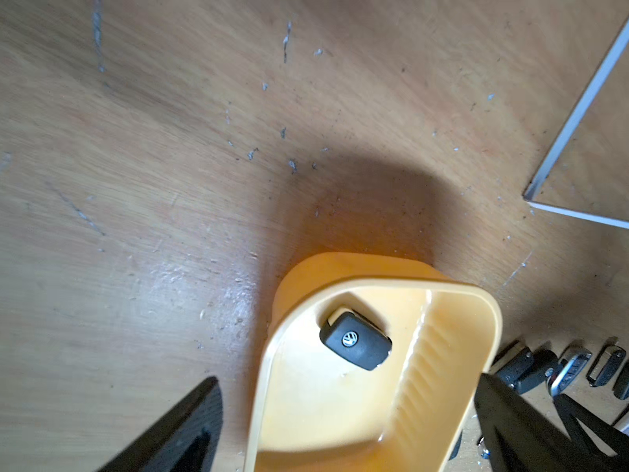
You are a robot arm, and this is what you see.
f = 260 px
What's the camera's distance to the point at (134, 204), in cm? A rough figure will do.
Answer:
16
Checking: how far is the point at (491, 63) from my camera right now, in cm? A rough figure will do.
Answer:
18
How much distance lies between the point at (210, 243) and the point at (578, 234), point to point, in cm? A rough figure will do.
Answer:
36
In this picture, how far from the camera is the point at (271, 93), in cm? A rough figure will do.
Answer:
16
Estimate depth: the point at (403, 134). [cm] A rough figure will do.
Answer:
18
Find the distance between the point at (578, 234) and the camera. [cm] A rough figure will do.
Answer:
26
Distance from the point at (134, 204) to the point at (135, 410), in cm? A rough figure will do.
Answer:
14
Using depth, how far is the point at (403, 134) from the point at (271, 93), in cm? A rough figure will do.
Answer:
9
